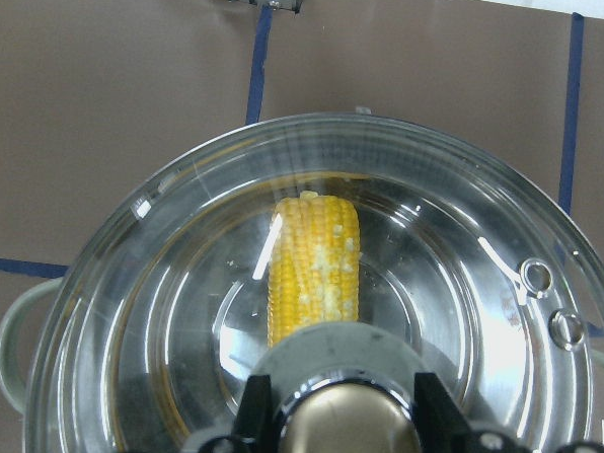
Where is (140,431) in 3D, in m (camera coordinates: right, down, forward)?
(-0.079, 0.101, 0.231)

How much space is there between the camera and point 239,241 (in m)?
0.273

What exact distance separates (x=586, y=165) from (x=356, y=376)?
1.014ft

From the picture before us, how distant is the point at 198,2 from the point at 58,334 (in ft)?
0.862

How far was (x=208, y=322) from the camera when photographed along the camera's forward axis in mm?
293

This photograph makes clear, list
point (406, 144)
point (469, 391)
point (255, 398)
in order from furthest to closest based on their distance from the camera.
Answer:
1. point (469, 391)
2. point (406, 144)
3. point (255, 398)

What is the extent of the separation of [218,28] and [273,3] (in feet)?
0.148

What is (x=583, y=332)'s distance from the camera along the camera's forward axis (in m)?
0.222

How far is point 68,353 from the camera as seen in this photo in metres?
0.207

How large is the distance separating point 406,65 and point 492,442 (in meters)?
0.306

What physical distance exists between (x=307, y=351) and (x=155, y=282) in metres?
0.114

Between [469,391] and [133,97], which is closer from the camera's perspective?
[469,391]

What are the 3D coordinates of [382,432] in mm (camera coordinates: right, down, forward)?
(24, 61, 140)

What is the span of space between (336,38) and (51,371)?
0.290 m

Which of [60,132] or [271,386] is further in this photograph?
[60,132]

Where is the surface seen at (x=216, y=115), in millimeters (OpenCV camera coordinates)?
(-64, -83, 351)

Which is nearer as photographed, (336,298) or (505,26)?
(336,298)

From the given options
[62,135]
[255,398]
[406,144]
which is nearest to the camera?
[255,398]

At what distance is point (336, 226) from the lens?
9.80 inches

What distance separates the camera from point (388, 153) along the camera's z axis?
236mm

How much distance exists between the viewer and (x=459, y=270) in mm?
273

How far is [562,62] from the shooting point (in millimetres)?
364

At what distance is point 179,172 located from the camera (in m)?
0.221
